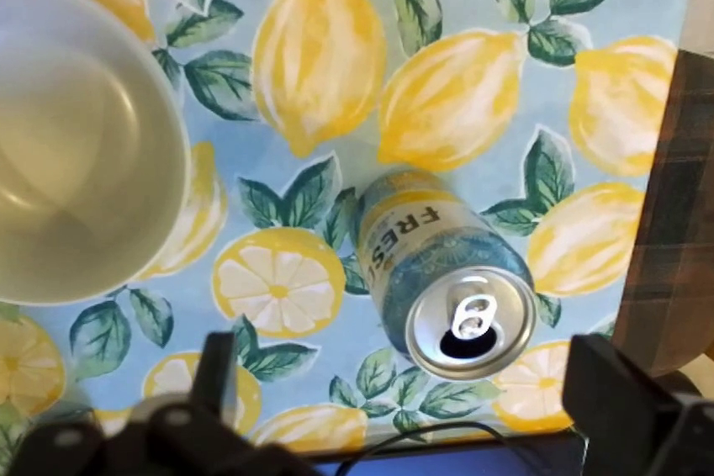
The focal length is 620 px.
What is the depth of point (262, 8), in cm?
30.5
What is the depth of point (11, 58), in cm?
29.4
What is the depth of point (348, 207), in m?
0.352
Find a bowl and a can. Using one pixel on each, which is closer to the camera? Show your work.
Bowl: at (9, 125), depth ≈ 31.2 cm
Can: at (446, 275), depth ≈ 23.9 cm
Compare the depths: 23.9 < 31.2
Closer to the camera: can
